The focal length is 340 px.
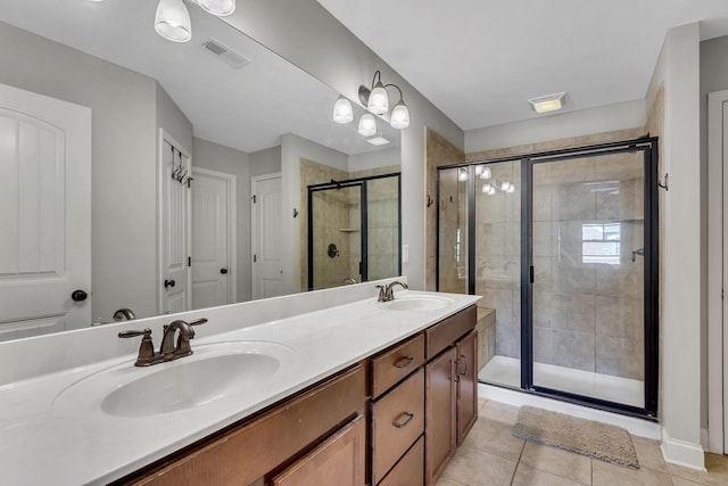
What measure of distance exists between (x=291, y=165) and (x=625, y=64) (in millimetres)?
2348

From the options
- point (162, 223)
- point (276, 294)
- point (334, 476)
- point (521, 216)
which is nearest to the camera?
point (334, 476)

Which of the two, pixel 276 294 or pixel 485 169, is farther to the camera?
pixel 485 169

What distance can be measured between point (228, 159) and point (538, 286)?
270cm

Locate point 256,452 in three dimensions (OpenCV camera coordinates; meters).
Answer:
(-0.24, 0.46, 0.75)

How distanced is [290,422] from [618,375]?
3052 mm

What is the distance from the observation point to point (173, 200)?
3.89ft

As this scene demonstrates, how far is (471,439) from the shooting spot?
2172 mm

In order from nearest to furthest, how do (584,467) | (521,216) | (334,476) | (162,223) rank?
(334,476)
(162,223)
(584,467)
(521,216)

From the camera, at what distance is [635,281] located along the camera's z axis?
2596mm

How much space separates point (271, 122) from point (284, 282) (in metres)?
0.74

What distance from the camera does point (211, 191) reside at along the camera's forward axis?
52.0 inches

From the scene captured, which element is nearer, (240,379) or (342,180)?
(240,379)

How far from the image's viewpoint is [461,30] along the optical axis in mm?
1938

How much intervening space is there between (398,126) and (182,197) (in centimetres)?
147

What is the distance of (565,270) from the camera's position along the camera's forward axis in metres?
2.93

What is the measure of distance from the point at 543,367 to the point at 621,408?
0.62m

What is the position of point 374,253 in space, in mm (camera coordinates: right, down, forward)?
(72, 68, 2264)

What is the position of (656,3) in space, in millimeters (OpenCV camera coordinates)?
(1482, -1209, 1720)

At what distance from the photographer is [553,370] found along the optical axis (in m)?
2.93

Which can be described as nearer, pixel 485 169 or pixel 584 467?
pixel 584 467

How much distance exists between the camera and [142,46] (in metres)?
1.05

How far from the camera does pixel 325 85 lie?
181cm
